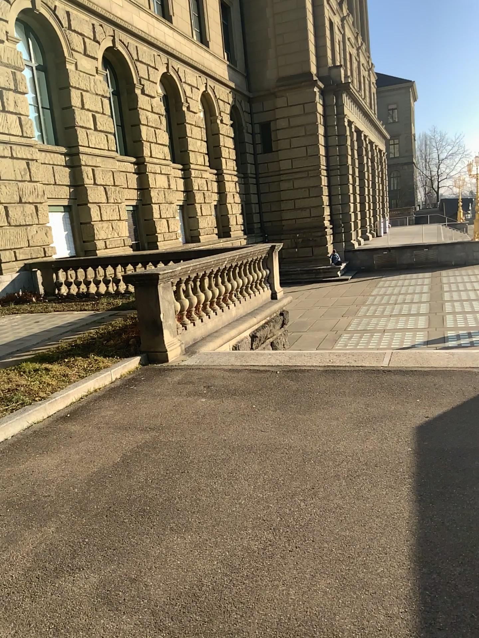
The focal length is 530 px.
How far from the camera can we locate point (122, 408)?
482cm

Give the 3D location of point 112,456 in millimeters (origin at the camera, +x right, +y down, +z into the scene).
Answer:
(-881, 1007, 3699)

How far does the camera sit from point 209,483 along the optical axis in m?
3.17

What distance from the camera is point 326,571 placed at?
2.29 m

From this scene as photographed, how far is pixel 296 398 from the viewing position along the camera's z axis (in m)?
4.53

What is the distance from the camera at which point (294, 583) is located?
2.23 meters

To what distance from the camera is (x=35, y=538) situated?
8.91ft

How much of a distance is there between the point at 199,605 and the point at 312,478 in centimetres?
117

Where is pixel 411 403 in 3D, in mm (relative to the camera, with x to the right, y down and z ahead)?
(1349, 715, 4125)

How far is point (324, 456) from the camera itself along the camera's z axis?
3400 mm

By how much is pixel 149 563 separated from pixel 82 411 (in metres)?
2.71

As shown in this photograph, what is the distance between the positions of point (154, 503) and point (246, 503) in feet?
1.72

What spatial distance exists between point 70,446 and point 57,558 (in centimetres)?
149

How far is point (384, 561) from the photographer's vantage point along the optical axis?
2.31 m

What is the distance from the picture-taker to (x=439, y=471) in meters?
3.04

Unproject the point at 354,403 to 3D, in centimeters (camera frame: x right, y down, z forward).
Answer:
(93, 74, 427)

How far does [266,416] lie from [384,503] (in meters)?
1.55
